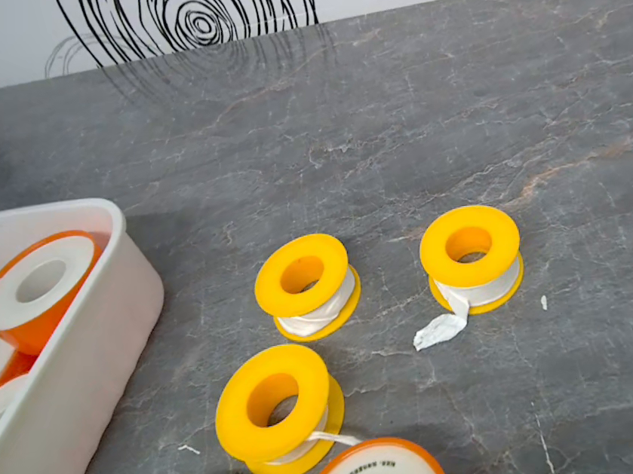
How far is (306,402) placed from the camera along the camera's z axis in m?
0.257

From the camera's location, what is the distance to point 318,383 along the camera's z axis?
0.261m

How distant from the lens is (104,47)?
74.0cm

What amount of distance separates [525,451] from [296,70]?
0.426m

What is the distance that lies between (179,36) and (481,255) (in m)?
0.538

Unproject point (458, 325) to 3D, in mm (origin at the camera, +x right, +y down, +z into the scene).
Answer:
(80, 46, 272)

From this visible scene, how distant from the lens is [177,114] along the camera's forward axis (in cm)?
57.4

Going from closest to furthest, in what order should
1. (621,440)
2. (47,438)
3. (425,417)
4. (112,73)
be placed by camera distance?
(621,440) → (425,417) → (47,438) → (112,73)

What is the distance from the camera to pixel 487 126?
371 mm

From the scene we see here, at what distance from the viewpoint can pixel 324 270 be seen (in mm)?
310

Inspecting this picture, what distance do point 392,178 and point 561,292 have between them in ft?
0.516

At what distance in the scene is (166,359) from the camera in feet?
1.149

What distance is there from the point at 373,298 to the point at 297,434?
92 mm

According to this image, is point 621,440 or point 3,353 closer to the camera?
point 621,440

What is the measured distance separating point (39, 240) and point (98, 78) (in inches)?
14.17

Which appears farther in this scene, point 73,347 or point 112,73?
point 112,73

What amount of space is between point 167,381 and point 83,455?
52 millimetres

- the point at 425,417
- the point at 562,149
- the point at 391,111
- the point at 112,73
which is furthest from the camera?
the point at 112,73

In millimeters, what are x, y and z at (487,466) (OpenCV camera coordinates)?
(79, 99, 221)

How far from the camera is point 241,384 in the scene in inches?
10.96

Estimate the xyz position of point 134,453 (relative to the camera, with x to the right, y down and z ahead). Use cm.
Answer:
(-9.4, 11.1, 31.4)

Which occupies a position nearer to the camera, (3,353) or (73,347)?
(73,347)

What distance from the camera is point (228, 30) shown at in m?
0.672
